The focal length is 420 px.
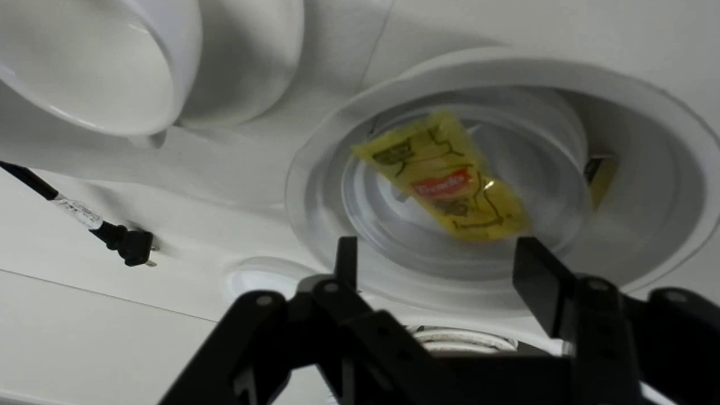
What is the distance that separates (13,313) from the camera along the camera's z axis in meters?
0.414

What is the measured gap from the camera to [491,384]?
0.285ft

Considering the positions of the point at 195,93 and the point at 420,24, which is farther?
the point at 195,93

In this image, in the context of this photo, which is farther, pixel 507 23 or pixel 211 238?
pixel 211 238

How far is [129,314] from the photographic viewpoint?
1.436 feet

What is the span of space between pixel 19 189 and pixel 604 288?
0.356 meters

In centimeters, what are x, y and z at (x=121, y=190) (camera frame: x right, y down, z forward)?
(-15.6, -0.8, 27.4)

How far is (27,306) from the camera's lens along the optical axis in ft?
1.376

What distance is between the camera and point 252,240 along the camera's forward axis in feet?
0.977

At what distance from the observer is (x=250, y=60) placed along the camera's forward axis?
161 mm

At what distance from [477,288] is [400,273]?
39mm

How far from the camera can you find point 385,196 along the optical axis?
0.614ft

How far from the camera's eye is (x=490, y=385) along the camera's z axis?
0.086 meters

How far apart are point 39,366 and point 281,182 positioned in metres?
0.345

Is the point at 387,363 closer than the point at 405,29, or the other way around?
the point at 387,363

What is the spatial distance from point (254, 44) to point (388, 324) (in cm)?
11.4

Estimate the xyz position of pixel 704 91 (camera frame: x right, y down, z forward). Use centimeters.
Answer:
(12.9, -4.2, 15.7)

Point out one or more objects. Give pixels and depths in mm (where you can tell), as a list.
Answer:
- white bowl (639, 88): 112 mm
- round translucent container (541, 191): 174 mm
- yellow packet (450, 184)
- black plug (135, 246): 302 mm
